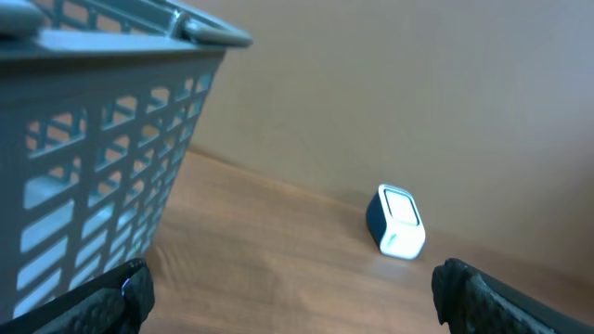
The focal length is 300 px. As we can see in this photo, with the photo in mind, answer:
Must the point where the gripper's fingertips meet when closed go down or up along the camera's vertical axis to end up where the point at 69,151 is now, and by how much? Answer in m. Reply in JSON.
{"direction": "up", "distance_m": 0.040}

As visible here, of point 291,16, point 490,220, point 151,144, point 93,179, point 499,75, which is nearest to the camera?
point 93,179

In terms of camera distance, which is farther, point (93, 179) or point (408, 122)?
point (408, 122)

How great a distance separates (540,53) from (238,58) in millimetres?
578

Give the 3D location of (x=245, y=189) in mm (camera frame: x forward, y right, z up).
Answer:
(585, -102, -43)

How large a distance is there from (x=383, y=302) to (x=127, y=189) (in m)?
0.398

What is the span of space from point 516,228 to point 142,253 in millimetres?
841

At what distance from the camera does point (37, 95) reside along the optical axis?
84 millimetres

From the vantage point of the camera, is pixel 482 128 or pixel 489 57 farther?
pixel 482 128

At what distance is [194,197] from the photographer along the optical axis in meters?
0.503

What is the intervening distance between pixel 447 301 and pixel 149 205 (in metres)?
0.236

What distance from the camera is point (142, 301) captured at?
0.091 meters

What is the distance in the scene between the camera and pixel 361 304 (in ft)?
1.399

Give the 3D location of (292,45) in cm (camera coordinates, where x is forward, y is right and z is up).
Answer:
(55.5, -1.0, 22.5)

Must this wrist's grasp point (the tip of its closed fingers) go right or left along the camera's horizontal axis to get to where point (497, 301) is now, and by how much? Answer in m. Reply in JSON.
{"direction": "right", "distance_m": 0.047}

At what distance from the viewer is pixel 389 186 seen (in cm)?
68.7

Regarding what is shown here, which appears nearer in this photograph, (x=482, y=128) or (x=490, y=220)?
(x=482, y=128)

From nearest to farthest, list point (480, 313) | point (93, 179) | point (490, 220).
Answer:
point (480, 313), point (93, 179), point (490, 220)

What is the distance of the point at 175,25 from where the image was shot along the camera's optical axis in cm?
15.4

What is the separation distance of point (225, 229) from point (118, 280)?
1.289 ft

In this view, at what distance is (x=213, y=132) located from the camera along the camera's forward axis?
24.48 inches

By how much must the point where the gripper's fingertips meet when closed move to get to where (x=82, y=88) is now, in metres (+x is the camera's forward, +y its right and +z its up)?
(0.006, -0.072, 0.061)

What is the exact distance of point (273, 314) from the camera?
1.173 feet

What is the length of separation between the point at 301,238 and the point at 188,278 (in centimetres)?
20.4

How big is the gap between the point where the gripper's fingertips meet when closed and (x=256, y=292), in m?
0.312

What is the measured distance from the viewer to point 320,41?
0.553 m

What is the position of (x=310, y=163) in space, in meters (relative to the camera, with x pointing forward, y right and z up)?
(0.658, 0.027, 0.009)
